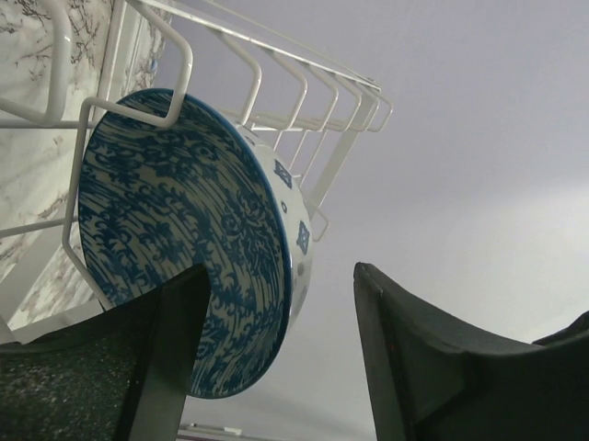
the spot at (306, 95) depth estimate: 20.6 inches
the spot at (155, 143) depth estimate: 5.7 inches
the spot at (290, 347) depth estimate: 26.5 inches
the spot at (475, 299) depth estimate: 27.2 inches
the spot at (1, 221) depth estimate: 7.2 inches
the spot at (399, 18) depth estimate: 19.7 inches
